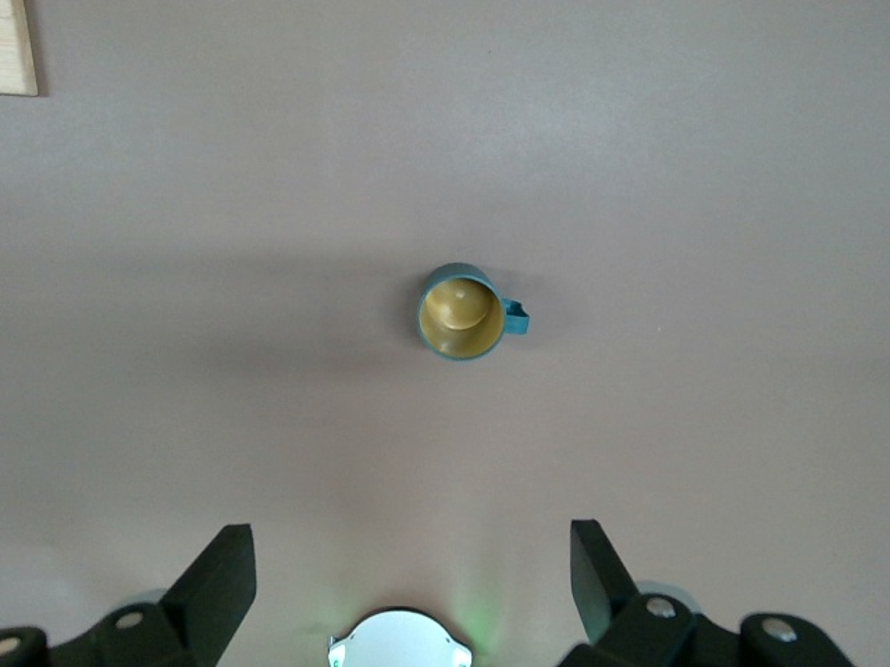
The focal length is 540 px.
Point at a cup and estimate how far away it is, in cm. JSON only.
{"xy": [465, 316], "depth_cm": 58.5}
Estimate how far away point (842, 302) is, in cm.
58.2
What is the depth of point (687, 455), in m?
0.636
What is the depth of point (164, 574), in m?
0.693
